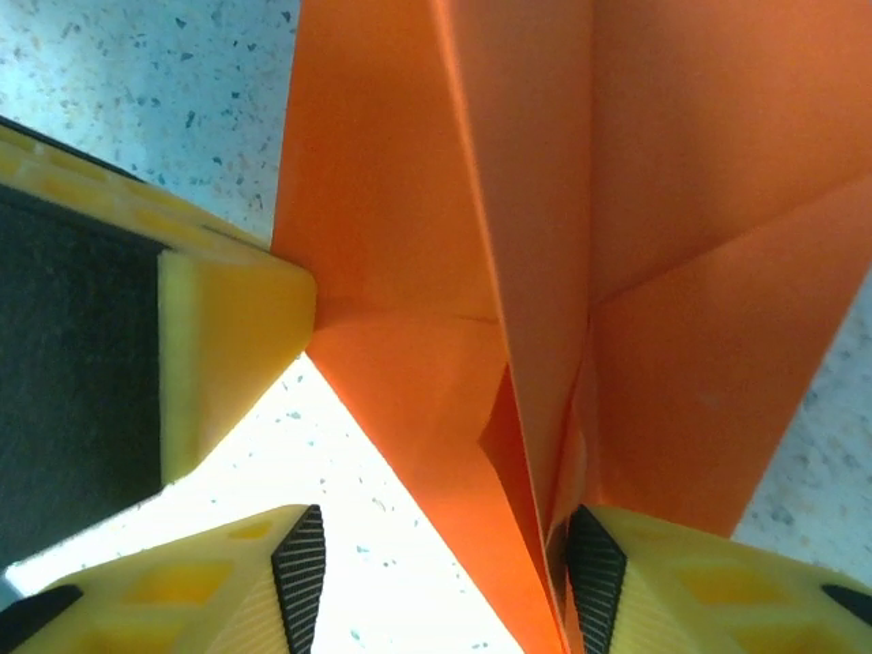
Question: Where does the orange sheet at (579, 225) sit laterally compared with the fingertips (cm)? Just the number. Count right as positive.
Answer: 2.4

Question: Forward gap along the gripper's axis between gripper tips and the orange sheet at (579, 225) (cm)? Just the number.
Answer: 2.5

Question: up or down in the cam view to aim at the orange sheet at (579, 225)
Answer: up

